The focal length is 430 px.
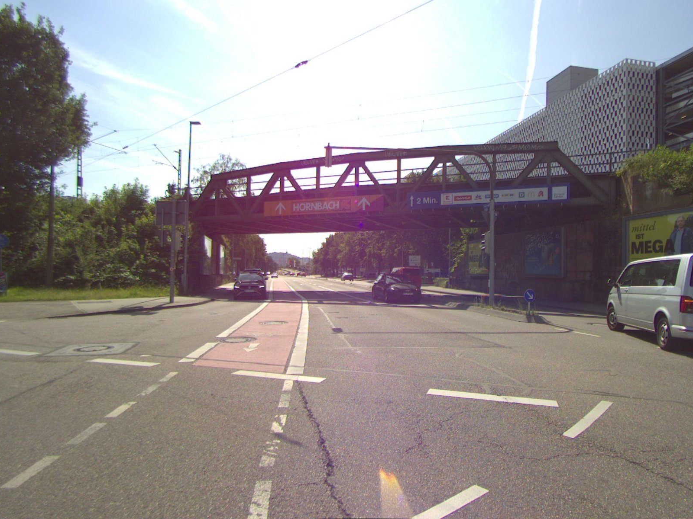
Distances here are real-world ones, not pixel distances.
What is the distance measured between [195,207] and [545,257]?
2559 cm

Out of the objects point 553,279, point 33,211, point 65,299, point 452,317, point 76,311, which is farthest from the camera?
point 33,211

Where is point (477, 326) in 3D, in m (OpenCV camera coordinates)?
(3.68, 1.80, 11.74)

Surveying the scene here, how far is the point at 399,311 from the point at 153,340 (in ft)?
29.0

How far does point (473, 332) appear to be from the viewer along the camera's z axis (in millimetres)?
10595

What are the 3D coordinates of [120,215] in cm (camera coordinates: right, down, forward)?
(-1611, -306, 3130)

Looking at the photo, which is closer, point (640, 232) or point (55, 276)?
point (640, 232)

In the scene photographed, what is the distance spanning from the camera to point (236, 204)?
3190 centimetres

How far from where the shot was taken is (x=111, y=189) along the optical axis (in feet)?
116

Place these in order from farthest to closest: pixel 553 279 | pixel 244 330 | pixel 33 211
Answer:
pixel 33 211
pixel 553 279
pixel 244 330

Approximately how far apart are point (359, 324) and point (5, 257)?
27.6m

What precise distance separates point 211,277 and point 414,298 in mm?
23546

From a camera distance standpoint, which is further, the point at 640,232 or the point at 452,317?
the point at 640,232

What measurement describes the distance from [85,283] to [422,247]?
46.1 metres

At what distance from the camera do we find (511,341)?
9.28 m

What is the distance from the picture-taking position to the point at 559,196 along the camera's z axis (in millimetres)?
22287

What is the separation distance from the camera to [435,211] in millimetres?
29579

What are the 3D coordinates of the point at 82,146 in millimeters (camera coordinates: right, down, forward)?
(-17134, -7069, 28617)

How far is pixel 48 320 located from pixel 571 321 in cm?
1587

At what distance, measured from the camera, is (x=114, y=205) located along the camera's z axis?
3120 centimetres

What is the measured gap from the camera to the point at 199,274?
106 ft

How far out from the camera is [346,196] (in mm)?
27742
